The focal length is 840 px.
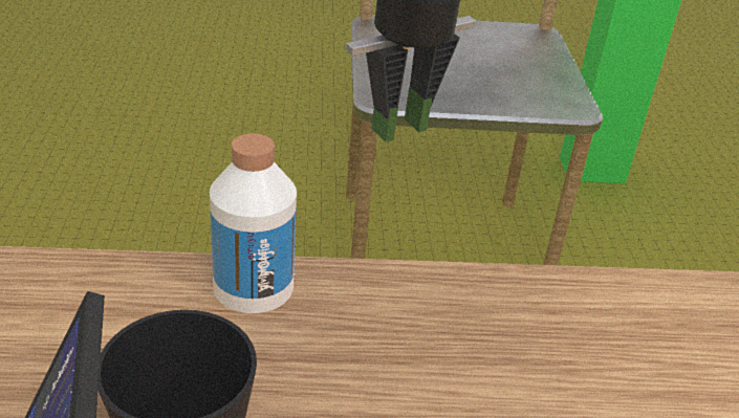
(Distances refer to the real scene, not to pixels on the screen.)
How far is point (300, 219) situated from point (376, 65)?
1361 mm

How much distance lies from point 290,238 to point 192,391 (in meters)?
0.139

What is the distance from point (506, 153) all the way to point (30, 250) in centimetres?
168.3

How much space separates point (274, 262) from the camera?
617mm

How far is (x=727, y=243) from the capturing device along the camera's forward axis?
6.468ft

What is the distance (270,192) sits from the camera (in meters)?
0.591

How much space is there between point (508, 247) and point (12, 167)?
1.194 metres

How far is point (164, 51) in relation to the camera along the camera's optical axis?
8.386ft

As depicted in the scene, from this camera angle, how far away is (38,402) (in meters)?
0.386

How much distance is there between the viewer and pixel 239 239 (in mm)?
598

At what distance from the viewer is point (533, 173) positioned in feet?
7.067

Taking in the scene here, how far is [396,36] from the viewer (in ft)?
1.808

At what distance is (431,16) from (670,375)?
31.8 centimetres

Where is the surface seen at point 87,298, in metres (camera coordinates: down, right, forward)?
(0.039, -0.124, 0.367)

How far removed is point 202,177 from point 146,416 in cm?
153.3

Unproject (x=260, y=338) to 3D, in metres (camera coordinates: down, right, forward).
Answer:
(0.096, -0.081, 0.619)

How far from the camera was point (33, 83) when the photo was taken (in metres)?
2.336

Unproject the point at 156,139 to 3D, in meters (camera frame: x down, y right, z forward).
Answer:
(-0.178, -0.549, 2.146)
